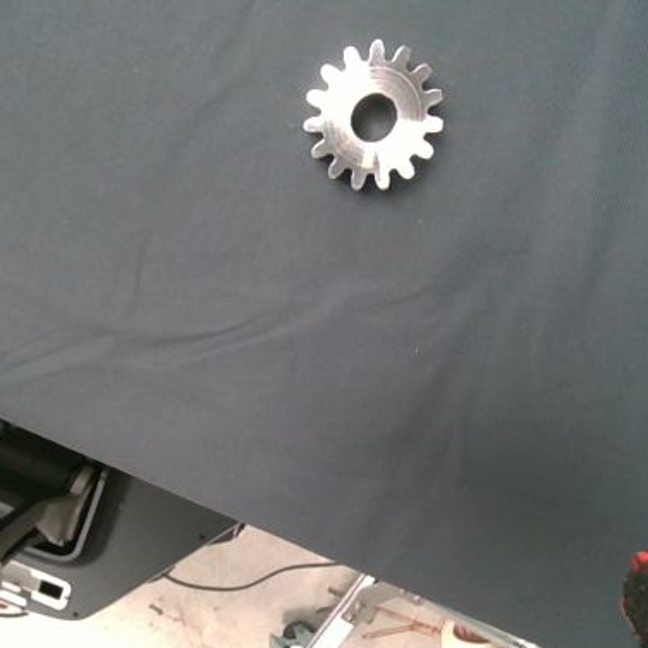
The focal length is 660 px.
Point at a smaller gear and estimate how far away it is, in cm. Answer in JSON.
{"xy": [384, 76], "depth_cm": 24.7}
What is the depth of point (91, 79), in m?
0.275
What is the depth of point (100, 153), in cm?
28.5
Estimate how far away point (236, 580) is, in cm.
148.0
